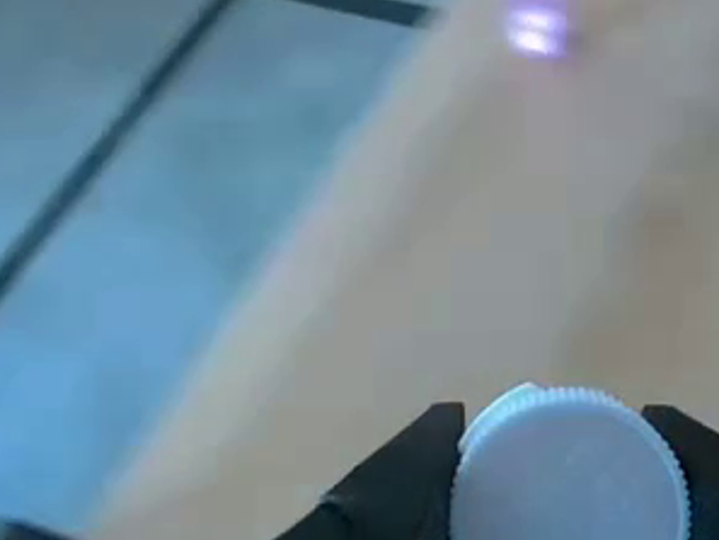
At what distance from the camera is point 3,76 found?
2.119m

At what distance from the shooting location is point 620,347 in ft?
0.780

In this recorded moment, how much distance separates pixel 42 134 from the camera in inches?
77.28

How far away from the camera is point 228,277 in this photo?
5.188 feet

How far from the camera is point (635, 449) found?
0.265ft

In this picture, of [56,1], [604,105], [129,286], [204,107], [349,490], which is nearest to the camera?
[349,490]

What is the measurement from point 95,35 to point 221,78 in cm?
42.6

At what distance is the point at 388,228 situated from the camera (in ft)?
0.955

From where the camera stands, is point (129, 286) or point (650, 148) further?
point (129, 286)

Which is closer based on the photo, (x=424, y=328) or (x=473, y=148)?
(x=424, y=328)

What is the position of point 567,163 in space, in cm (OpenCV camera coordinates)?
(7.6, -3.9, 27.9)

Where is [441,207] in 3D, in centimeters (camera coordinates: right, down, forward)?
(3.1, -2.3, 28.8)

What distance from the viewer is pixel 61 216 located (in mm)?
1811

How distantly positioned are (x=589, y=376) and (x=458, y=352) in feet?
0.144

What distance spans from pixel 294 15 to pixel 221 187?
1.638 ft

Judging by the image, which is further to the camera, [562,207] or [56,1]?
[56,1]

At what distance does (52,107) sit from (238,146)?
1.754ft

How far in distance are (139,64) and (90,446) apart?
0.952 m

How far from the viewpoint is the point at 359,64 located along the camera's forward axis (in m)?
1.780

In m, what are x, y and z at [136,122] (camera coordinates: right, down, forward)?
(-0.488, -0.330, 1.891)

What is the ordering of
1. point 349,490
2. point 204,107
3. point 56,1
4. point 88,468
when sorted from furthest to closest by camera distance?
point 56,1
point 204,107
point 88,468
point 349,490

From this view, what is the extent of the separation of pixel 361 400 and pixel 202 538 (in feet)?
0.215

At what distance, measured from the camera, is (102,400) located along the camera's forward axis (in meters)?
1.527
